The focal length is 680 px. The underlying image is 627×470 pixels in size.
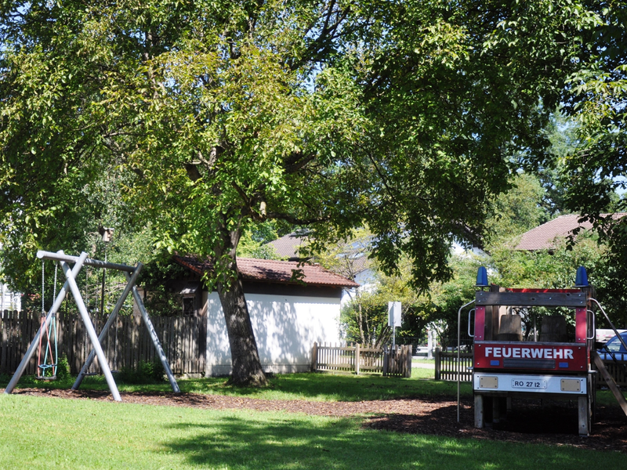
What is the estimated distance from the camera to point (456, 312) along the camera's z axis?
36.9 m

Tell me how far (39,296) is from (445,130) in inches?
884

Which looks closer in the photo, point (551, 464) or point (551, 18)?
point (551, 464)

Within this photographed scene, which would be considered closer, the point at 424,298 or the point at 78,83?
the point at 78,83

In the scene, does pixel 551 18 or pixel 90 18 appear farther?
pixel 90 18

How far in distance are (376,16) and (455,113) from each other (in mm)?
2952

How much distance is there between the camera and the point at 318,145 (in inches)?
531

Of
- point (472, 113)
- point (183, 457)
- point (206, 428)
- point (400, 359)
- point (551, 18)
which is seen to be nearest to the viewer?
point (183, 457)

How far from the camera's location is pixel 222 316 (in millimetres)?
23078

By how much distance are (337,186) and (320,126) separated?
6.55 metres

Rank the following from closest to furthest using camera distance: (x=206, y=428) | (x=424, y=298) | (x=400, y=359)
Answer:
(x=206, y=428)
(x=400, y=359)
(x=424, y=298)

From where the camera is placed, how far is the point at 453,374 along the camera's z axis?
23.4 metres

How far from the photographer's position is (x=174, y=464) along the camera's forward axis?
7.50 m

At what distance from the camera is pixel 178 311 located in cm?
2375

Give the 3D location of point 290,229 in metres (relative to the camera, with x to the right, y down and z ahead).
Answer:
(-0.75, -0.19, 22.17)

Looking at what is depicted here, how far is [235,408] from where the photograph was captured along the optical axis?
13.4m

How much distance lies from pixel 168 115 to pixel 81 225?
19.5 ft

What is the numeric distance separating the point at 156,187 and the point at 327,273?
1568cm

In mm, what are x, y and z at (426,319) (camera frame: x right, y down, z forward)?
(6596, 4952, 39812)

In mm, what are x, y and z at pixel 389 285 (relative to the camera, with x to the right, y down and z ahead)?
(4014, 2683, 36281)

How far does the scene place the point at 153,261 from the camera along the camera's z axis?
23328 mm

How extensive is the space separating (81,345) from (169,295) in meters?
4.30

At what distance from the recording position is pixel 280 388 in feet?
58.7
